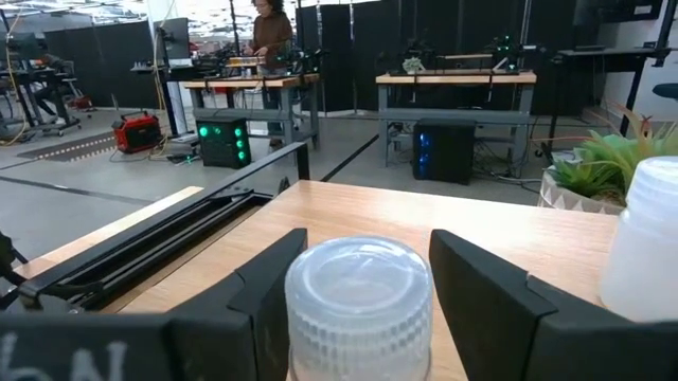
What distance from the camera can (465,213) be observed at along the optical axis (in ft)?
0.733

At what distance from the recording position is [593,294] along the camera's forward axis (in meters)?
0.148

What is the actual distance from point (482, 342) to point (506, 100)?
2.993 metres

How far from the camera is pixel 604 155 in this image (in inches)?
12.04

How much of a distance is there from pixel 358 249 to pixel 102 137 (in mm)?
4988

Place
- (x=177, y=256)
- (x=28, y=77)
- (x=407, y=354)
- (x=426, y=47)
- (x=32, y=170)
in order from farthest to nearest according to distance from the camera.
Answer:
(x=28, y=77) → (x=32, y=170) → (x=426, y=47) → (x=177, y=256) → (x=407, y=354)

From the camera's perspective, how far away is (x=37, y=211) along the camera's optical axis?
7.811 feet

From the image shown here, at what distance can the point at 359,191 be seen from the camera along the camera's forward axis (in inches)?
10.27

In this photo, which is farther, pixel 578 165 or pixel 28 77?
pixel 28 77

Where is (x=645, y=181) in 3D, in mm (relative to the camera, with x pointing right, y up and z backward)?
(113, 3, -125)

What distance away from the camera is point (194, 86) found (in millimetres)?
2893

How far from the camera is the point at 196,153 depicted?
3279 millimetres

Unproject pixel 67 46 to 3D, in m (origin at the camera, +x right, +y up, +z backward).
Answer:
(-3.436, 1.832, -4.346)

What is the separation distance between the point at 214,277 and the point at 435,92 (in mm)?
2789

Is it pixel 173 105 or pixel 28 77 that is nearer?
pixel 173 105

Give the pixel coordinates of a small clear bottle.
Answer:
(358,307)

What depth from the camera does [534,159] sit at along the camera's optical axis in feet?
8.915

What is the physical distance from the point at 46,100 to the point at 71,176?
1.993m
